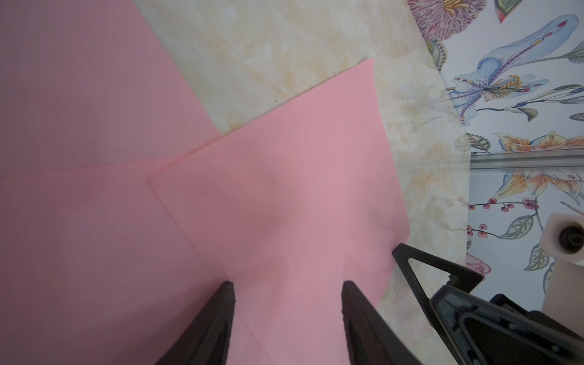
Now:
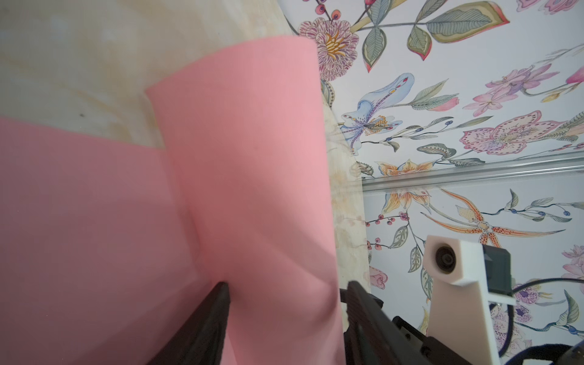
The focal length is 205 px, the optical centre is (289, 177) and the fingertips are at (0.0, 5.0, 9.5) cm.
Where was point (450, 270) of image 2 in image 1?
[576, 250]
